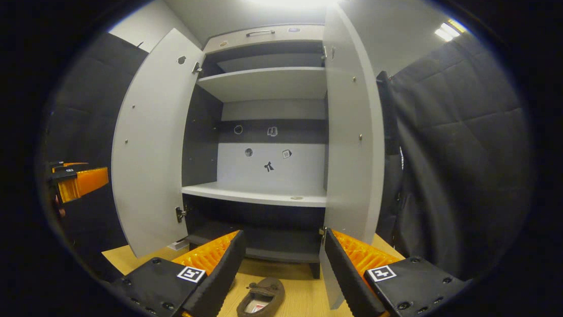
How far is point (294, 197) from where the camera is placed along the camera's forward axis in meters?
0.467

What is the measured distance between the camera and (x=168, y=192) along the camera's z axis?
1.290ft

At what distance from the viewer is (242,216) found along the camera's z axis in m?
0.679

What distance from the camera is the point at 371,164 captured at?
15.5cm

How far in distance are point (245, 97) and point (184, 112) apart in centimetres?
31.7

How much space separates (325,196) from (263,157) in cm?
37.8

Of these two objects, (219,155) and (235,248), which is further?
(219,155)

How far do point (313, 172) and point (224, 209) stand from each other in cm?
45.6

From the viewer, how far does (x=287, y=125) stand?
0.738 metres

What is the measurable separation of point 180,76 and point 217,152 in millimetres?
451

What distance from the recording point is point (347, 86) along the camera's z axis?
0.765ft

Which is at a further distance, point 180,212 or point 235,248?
point 180,212

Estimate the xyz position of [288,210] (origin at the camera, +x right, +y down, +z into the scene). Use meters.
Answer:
(0.029, 0.250, 0.660)

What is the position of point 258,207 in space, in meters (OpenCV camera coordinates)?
(-0.100, 0.239, 0.672)

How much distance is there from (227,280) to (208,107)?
0.729 m

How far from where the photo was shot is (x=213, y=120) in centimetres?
69.8

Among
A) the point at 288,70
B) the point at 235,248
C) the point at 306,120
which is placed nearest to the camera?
the point at 235,248

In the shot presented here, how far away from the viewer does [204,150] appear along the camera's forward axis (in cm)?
64.3

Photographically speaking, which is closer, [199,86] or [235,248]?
[235,248]

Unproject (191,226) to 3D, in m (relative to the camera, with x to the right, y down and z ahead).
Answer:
(-0.326, 0.271, 0.468)

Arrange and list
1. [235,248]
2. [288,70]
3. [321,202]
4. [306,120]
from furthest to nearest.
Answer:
[306,120]
[288,70]
[321,202]
[235,248]

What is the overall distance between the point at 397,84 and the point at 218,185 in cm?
148.1

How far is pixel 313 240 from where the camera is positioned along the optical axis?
0.467 metres
